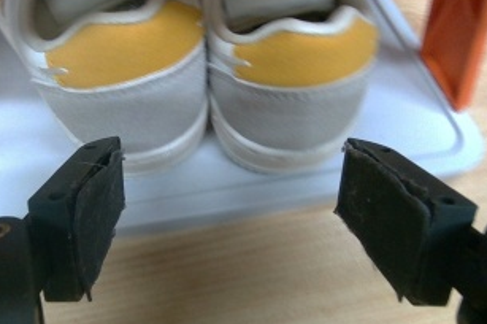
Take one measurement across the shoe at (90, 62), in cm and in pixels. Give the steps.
Physical size ≈ 5.6 cm
Edge pixels: (23, 62), (205, 62)
Size in the image = 205 - 23 = 182 px
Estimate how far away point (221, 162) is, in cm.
14.7
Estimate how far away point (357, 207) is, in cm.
9.1
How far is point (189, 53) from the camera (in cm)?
10.3
